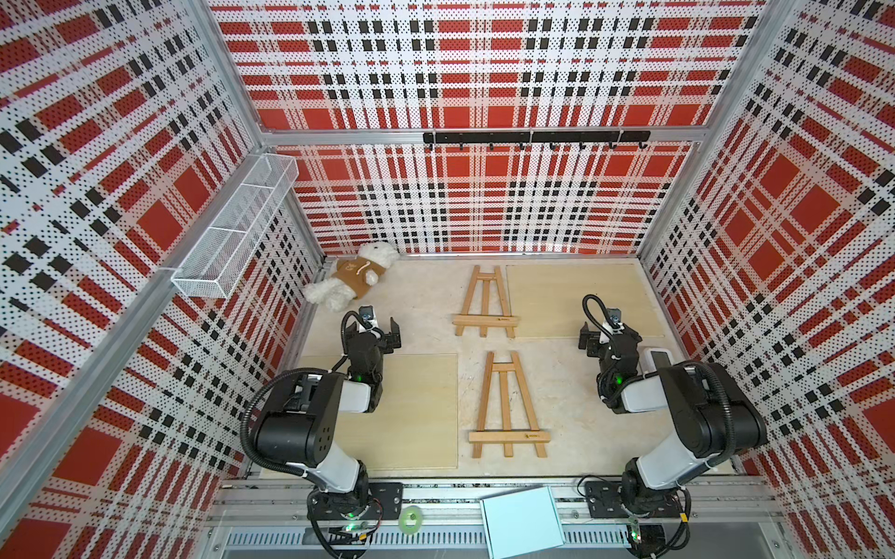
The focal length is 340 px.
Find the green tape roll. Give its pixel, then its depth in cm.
(414, 510), 74.1 cm
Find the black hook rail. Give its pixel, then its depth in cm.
(552, 137), 90.1 cm
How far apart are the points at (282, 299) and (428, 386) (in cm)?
53.0
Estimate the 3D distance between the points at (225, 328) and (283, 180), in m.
0.380
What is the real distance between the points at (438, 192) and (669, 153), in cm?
68.2
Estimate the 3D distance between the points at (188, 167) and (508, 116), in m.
0.733
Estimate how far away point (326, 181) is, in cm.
103.9
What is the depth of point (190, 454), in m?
0.691
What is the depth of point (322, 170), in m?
1.008
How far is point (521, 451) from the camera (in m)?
0.812
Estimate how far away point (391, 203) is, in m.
1.117
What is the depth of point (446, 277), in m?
1.161
